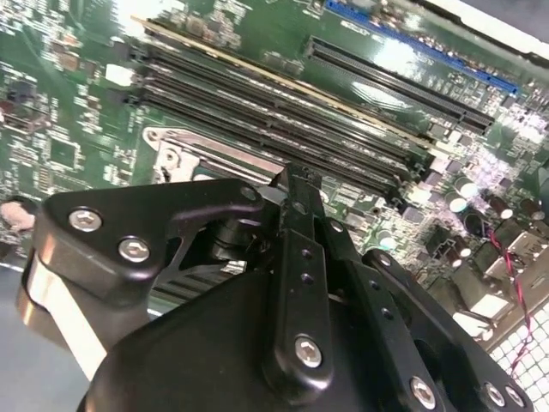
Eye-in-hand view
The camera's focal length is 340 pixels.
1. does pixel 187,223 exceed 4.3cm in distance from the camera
yes
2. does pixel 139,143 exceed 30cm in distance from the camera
no
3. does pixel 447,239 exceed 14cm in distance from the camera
yes
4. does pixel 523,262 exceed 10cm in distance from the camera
yes
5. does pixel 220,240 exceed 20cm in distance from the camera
no
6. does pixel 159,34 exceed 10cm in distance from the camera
yes
